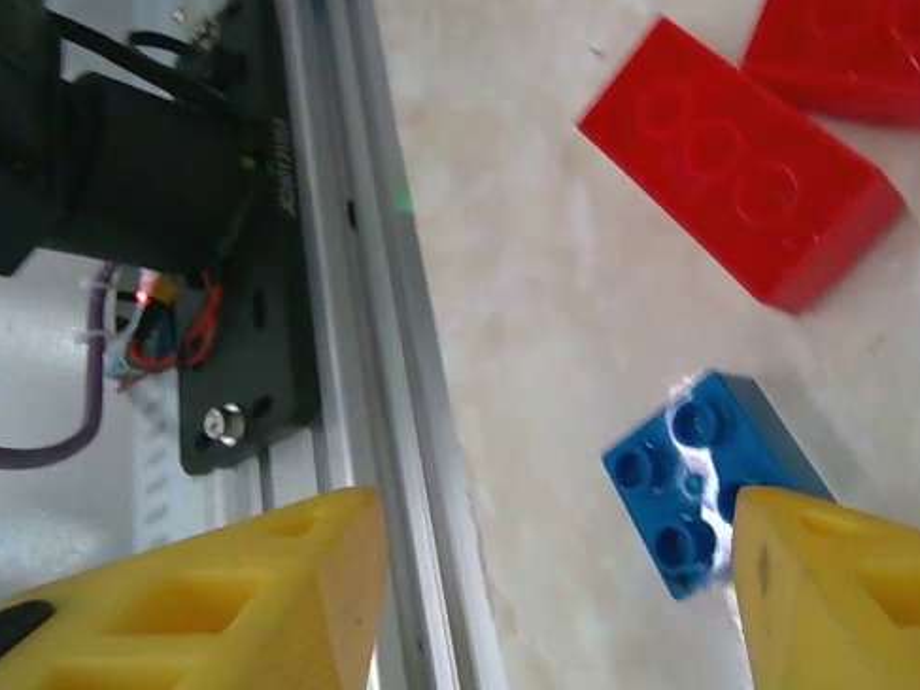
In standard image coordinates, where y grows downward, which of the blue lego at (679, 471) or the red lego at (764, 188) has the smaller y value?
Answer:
the red lego
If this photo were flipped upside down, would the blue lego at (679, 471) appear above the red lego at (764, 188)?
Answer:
yes
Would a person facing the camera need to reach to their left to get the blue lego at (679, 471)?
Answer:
yes
